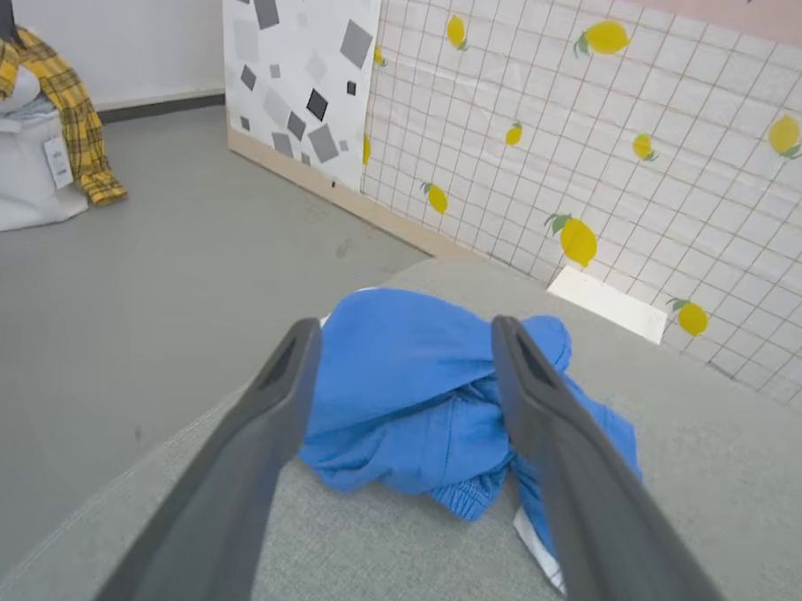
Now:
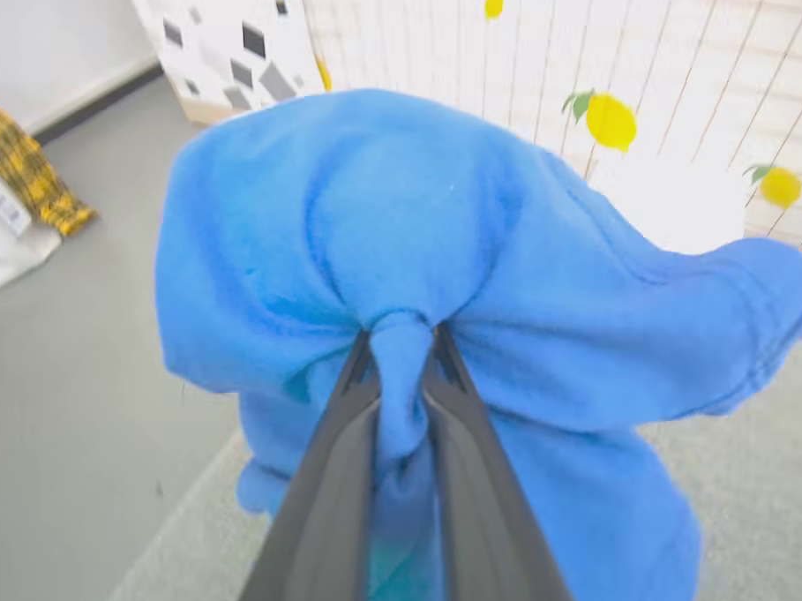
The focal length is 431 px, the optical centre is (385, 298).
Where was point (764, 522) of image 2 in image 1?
[645, 428]
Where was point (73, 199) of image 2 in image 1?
[112, 177]
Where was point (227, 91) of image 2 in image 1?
[275, 135]
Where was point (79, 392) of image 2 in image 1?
[74, 335]
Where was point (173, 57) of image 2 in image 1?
[239, 96]
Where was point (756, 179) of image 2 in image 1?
[675, 309]
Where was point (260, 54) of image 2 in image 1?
[318, 116]
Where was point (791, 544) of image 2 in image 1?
[659, 441]
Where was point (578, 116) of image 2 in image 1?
[555, 230]
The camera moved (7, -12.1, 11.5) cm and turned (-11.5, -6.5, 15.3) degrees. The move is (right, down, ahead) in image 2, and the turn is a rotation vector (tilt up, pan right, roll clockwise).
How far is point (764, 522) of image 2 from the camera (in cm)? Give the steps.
Match in image 1: (645, 428)
Lens distortion: too large to triangulate
Depth ≈ 17.9 cm
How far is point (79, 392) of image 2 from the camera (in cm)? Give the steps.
Match in image 1: (74, 335)
Lens distortion: small
Without the rotation = (74, 335) rotated by (11.5, 6.5, -15.3) degrees = (154, 318)
Disparity in x = 154 - 79 = 75 px
Pixels from centre = 154 - 385 = -231 px
Depth = (focal length * move right - pixels from centre * move ahead) / disparity = (431 * 7 - (-231) * 11.5) / 75 = (3017 - (-2656.5)) / 75 = 5673.5 / 75 = 75.6 cm
